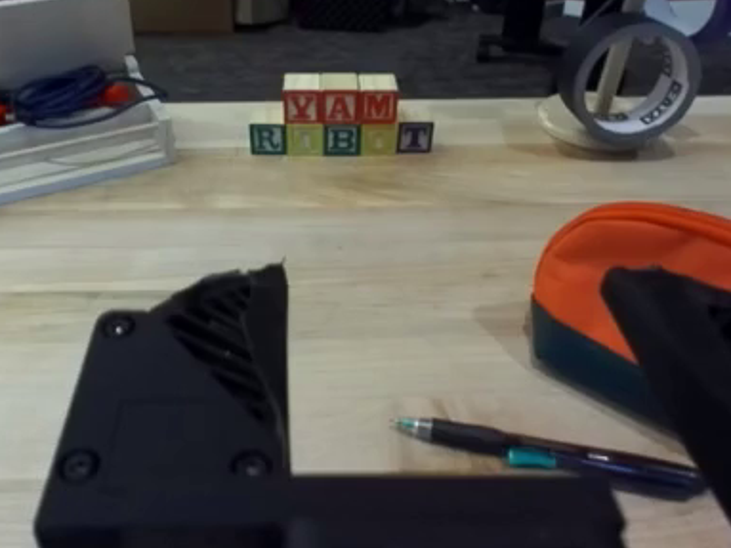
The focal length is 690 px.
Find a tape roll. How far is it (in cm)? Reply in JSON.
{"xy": [625, 128], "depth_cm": 55.5}
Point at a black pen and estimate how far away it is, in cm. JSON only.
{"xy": [653, 478], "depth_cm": 32.1}
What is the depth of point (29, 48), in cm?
56.7
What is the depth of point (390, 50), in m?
2.96
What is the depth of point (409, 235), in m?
0.49
